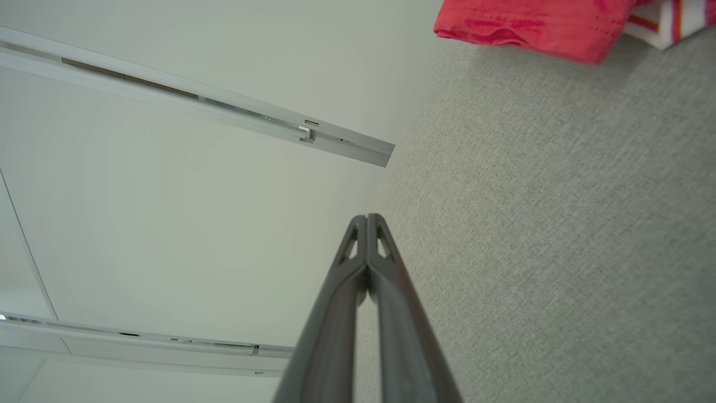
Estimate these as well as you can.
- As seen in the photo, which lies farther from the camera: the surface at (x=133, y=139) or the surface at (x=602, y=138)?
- The surface at (x=133, y=139)
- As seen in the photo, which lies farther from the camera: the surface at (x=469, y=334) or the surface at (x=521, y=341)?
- The surface at (x=469, y=334)
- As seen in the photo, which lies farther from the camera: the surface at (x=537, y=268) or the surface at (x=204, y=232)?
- The surface at (x=204, y=232)
